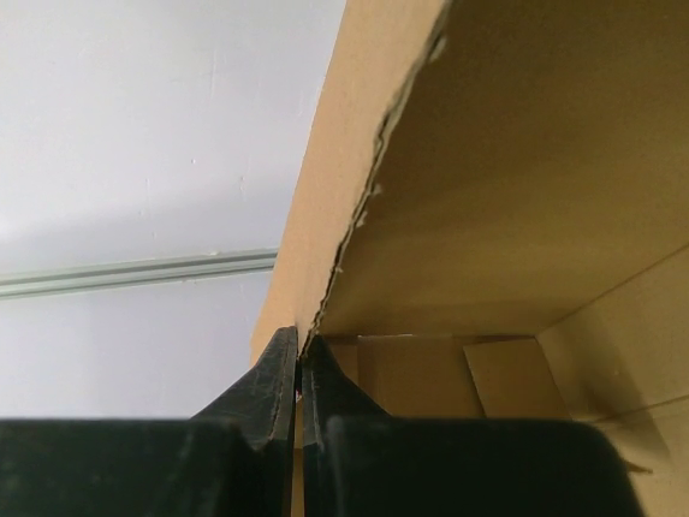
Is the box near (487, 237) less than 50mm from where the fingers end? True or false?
False
